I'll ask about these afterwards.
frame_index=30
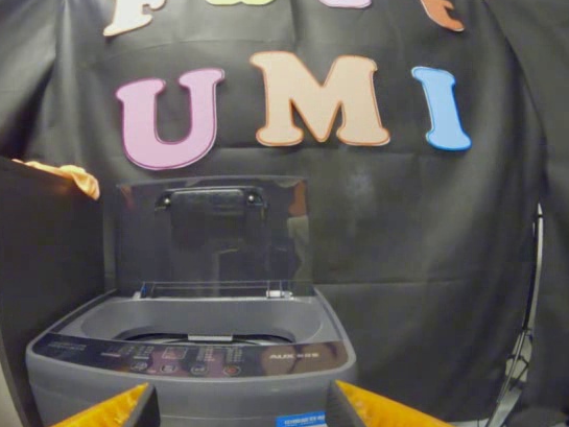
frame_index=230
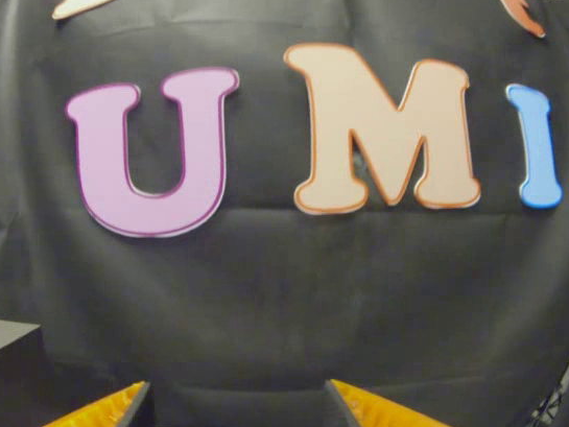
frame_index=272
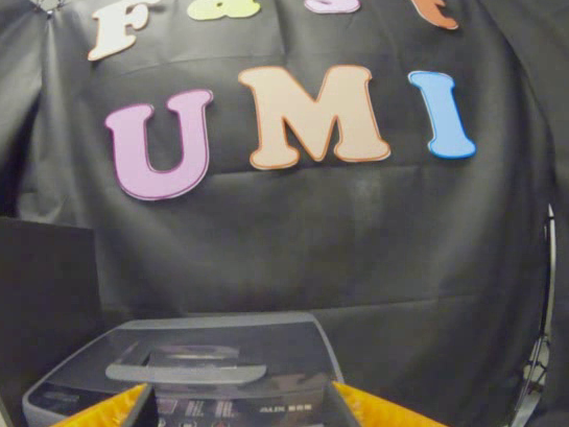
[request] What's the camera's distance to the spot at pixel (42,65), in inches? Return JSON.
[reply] {"answer_in": 29.5}
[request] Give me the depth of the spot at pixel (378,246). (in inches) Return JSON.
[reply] {"answer_in": 27.6}
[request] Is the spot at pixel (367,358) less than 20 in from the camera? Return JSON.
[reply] {"answer": false}
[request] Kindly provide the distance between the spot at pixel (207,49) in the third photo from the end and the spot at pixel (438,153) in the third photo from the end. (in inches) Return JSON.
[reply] {"answer_in": 27.0}
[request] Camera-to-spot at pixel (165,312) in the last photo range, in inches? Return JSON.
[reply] {"answer_in": 26.4}
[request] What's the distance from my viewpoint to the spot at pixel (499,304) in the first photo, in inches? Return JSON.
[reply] {"answer_in": 32.1}
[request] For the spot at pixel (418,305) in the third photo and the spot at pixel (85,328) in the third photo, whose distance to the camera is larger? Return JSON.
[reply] {"answer": "spot at pixel (418,305) in the third photo"}
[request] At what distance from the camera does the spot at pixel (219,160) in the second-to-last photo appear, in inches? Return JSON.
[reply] {"answer_in": 17.7}
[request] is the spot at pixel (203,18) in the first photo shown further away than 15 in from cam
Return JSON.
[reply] {"answer": true}
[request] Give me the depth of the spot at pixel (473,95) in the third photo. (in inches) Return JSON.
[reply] {"answer_in": 30.1}
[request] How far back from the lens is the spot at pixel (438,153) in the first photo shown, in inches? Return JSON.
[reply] {"answer_in": 32.6}
